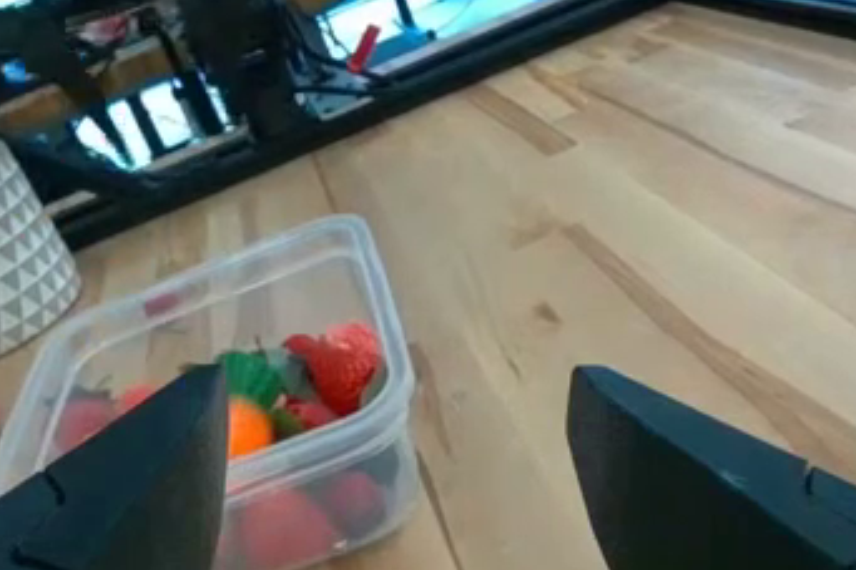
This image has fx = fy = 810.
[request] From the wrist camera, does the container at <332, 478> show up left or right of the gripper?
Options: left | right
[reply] left
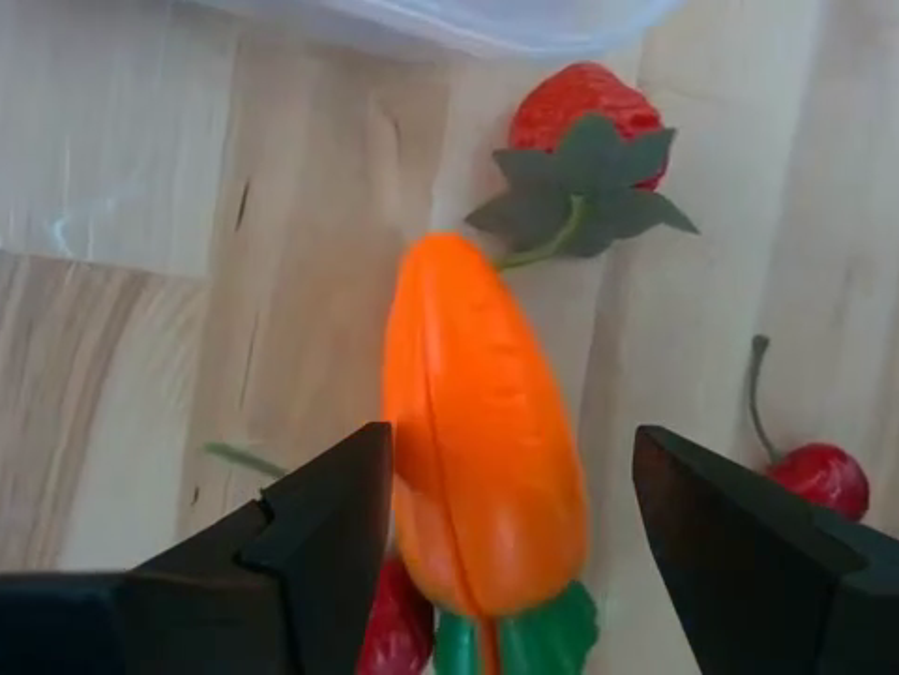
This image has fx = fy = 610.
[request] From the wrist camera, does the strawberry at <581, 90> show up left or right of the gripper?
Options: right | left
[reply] right
